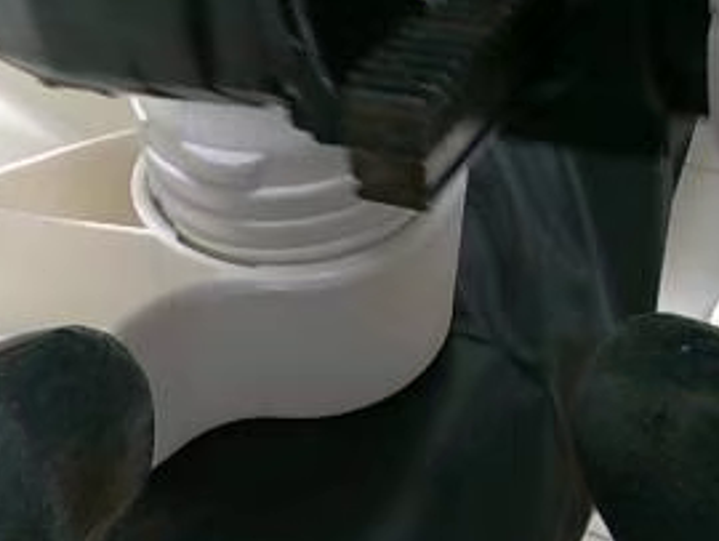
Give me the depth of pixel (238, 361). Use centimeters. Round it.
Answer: 18 centimeters, roughly.
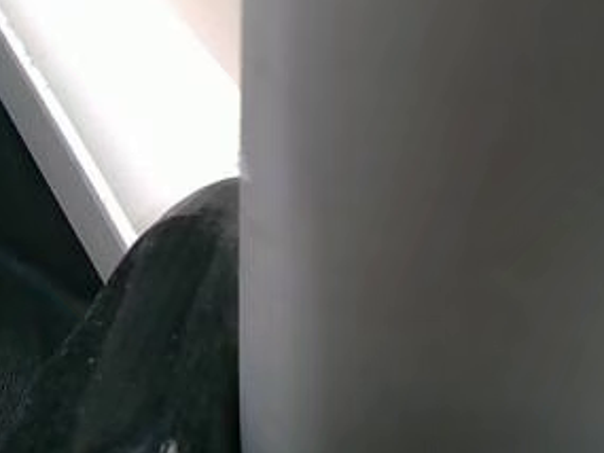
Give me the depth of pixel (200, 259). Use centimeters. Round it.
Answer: 7 centimeters, roughly.
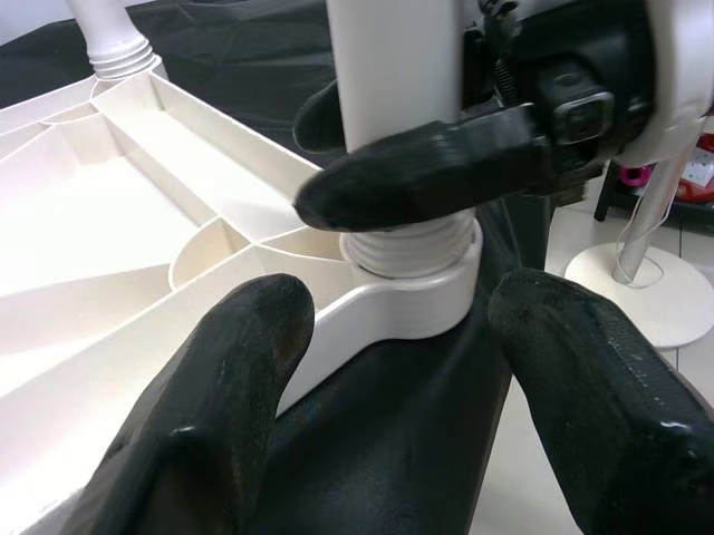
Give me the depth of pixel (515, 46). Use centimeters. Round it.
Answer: 11 centimeters, roughly.
